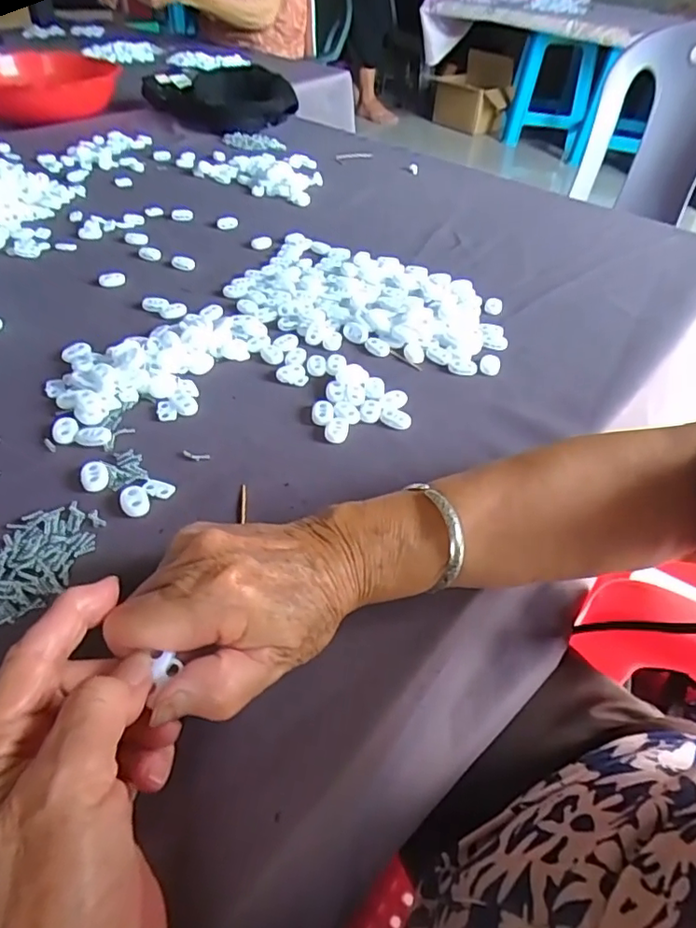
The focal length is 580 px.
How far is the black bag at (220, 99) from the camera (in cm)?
90.0
